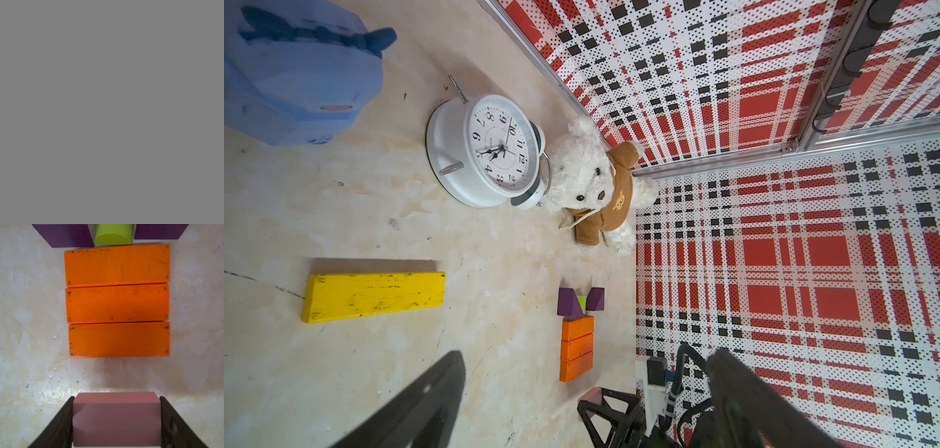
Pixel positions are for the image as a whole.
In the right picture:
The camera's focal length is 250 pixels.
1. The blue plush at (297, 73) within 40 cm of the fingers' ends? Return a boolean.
True
